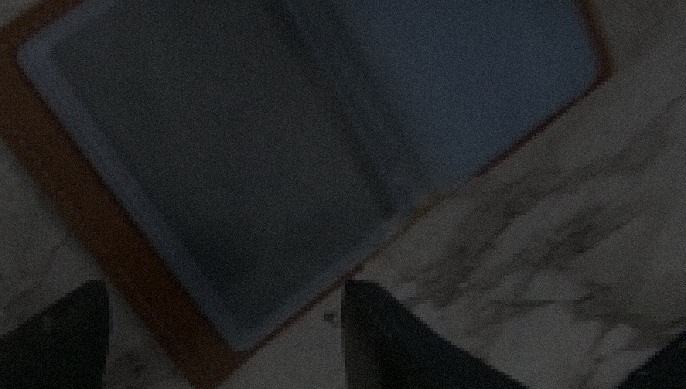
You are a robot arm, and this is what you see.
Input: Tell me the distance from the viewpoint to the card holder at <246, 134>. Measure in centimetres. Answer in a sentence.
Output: I'd say 17.3 cm.
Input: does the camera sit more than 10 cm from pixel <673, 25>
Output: Yes.
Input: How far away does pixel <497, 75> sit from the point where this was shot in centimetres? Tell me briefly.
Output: Roughly 20.4 cm from the viewpoint.
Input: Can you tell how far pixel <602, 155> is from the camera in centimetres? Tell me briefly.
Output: Around 24.2 cm.
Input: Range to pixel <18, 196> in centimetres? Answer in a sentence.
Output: It's about 16.1 cm away.
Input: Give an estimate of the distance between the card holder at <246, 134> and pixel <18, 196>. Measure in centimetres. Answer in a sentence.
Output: It comes to 5.7 cm.
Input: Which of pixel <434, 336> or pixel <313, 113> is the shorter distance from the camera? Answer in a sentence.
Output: That would be pixel <434, 336>.
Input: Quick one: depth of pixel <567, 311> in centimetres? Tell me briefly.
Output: 24.7 cm from the camera.
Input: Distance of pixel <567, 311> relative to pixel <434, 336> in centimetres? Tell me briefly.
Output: Estimated: 15.0 cm.
